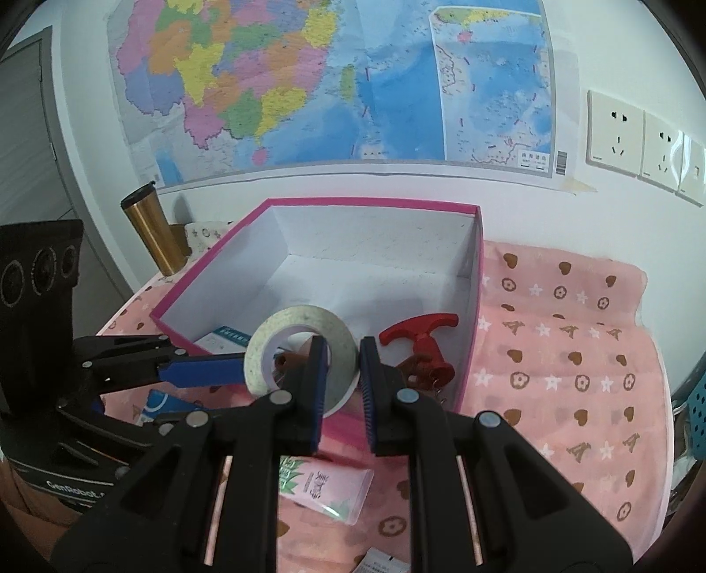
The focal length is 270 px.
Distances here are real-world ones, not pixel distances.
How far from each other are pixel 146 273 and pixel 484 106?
140.0 cm

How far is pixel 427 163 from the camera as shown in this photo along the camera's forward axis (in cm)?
28.9

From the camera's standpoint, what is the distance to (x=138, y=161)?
0.537m

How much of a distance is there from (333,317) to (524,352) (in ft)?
0.771

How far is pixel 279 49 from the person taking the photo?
0.253m

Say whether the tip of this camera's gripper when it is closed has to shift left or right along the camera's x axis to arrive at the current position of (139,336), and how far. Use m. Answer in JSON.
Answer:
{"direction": "left", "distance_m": 0.135}

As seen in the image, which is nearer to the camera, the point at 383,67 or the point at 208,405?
the point at 383,67

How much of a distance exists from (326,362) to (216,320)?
0.878 ft

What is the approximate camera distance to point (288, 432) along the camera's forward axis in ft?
0.221

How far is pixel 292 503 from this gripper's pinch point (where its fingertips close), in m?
0.165

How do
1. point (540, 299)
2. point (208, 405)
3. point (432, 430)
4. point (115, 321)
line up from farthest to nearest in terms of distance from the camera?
point (115, 321)
point (540, 299)
point (208, 405)
point (432, 430)

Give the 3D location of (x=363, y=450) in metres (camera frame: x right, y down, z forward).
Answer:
(0.018, 0.150, 0.199)

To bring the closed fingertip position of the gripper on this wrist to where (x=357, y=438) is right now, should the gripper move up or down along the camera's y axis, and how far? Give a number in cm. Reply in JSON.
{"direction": "down", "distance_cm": 7.8}

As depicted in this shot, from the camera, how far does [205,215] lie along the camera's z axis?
53.9 cm

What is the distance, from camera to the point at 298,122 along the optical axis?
320 mm

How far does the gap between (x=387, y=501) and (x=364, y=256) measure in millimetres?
302

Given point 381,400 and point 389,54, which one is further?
point 389,54

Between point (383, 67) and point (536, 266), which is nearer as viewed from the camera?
point (383, 67)

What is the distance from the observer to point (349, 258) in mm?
392

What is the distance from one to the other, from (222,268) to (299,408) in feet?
0.941

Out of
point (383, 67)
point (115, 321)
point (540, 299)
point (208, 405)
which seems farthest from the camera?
point (115, 321)

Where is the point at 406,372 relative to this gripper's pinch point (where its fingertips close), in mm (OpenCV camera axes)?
(52, 44, 83)

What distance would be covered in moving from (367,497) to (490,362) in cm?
17.5

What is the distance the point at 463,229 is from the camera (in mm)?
283

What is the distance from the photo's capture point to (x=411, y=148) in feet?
0.937

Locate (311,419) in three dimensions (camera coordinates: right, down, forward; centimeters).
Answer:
(-0.9, 4.2, 7.2)

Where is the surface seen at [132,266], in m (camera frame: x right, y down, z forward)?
(-1.111, -0.056, 1.123)
